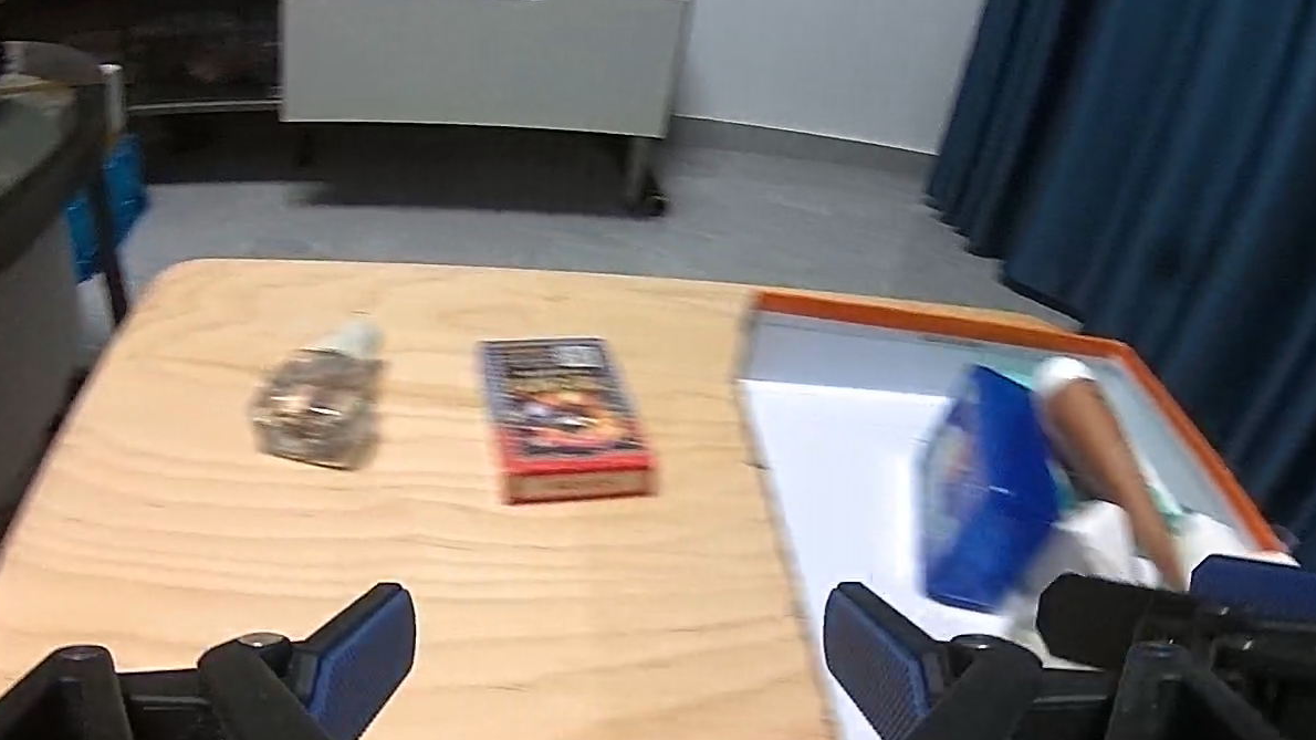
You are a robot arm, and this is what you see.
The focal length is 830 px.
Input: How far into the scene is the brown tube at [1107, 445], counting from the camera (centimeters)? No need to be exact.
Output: 31 cm.
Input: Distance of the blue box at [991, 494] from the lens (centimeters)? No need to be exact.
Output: 28 cm.
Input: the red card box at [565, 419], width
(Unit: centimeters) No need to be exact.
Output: 6 cm.
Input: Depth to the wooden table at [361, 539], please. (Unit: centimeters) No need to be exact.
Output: 30 cm.
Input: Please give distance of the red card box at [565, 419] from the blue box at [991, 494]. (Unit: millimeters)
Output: 172 mm.
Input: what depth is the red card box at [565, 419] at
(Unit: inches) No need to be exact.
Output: 13 in.
